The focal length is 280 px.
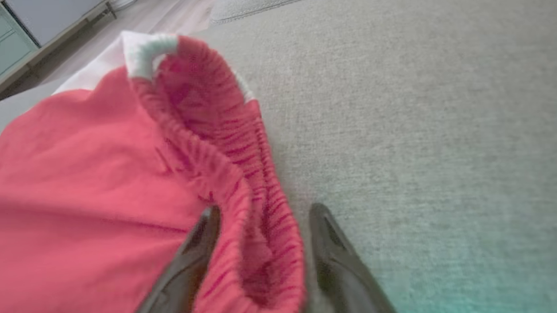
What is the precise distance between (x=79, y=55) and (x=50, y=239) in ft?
8.25

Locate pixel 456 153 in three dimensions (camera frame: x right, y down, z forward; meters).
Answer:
(0.060, -0.001, 0.100)

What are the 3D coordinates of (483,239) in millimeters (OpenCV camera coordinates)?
(57, 23, 78)

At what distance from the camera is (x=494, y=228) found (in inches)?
3.14

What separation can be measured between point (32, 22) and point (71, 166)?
248.8 centimetres

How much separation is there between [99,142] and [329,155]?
102 mm

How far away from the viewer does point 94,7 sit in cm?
241.2

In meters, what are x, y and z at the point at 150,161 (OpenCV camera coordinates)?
(-0.054, 0.002, 0.117)

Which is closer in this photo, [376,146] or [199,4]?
[376,146]

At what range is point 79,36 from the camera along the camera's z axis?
258.2 cm

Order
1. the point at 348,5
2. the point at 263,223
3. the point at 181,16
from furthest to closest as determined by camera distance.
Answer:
the point at 181,16
the point at 348,5
the point at 263,223

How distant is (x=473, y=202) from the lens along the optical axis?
3.40 inches

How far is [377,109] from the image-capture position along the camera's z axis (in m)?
0.12

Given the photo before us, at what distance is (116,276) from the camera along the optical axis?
8.7cm

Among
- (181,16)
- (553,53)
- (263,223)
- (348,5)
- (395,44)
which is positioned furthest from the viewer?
(181,16)

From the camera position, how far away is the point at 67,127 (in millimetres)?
140

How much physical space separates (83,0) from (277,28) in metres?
2.85

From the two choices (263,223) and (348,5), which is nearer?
(263,223)

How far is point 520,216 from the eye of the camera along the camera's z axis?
8.0 cm

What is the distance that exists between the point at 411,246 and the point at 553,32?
0.13 m

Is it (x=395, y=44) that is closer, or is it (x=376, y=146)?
(x=376, y=146)

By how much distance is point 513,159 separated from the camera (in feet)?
0.30

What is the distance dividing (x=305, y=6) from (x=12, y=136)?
23.2 centimetres
